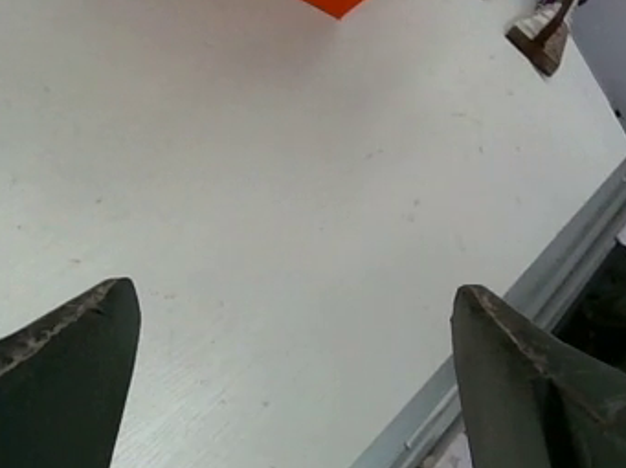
For this image, determine the depth of point [116, 375]. Use centimeters. Roughly is fine. Number only.
=> 14
Can you measure point [437, 72] to point [544, 169]? Use centimeters. Roughly is fine. Number only.
=> 14
Depth estimate for point [437, 72], please. Use centimeters. Roughly is fine. Number only.
=> 61
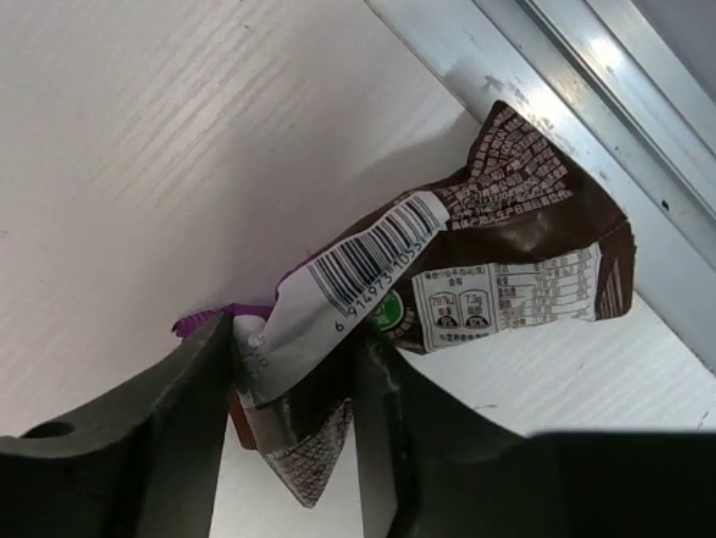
For this image, determine the depth of point [98, 449]. Use centimeters. Roughly is fine. Number only.
=> 6
Can you measure point [30, 393] to point [284, 499]? Use centimeters. Roughly is fine. Number only.
=> 8
Depth estimate for point [105, 26], please. Use centimeters. Roughly is fine. Number only.
=> 12
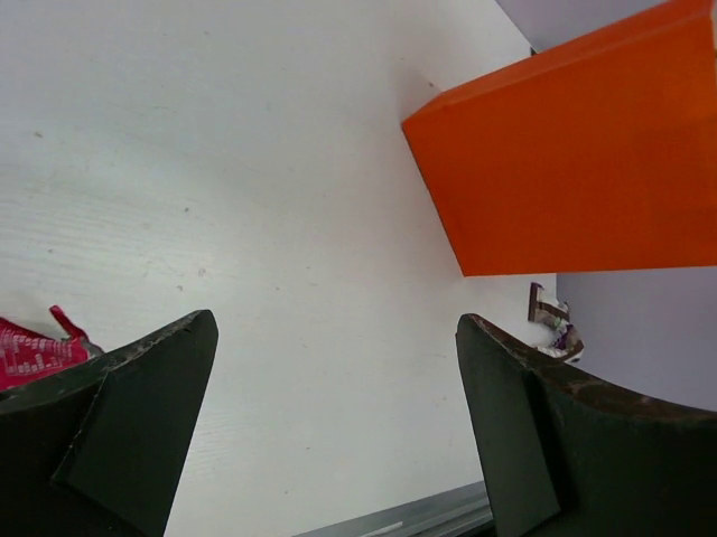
For this image, determine the depth of point [634, 289]. Use centimeters. Roughly is fine. Number only.
=> 73
Can you measure point [313, 303] to point [347, 366]? Use centimeters. Roughly is fine. Number only.
=> 7
Depth estimate for point [268, 365], please. Use centimeters. Roughly is fine. Number only.
=> 35
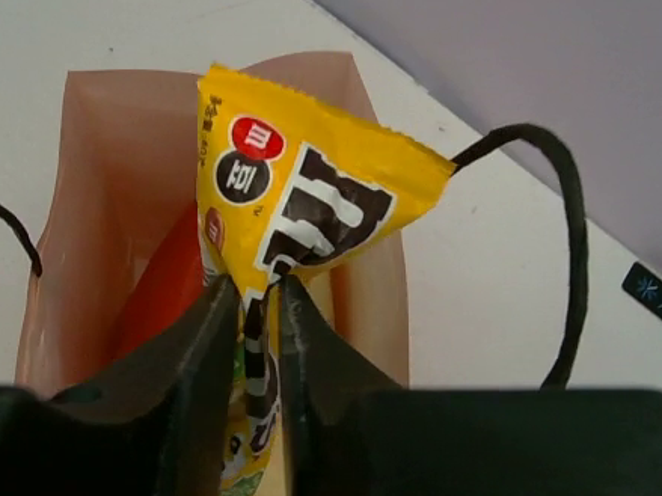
For this image, determine the depth of point [632, 422]. Use centimeters. Roughly is fine. Number only.
=> 3
Can you measure point [499, 264] to point [17, 112]? Use centimeters. Roughly is fine. Number only.
=> 43
Depth estimate for point [499, 264], please. Use centimeters. Roughly is fine. Number only.
=> 52
